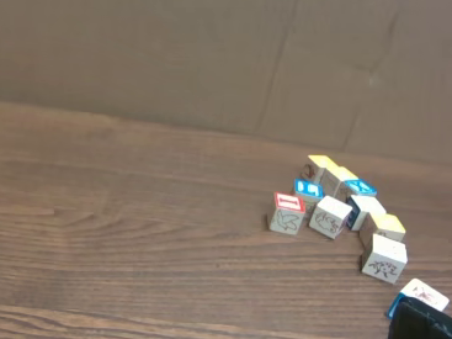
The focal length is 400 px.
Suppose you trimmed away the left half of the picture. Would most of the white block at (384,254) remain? yes
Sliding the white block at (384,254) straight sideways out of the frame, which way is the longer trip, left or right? left
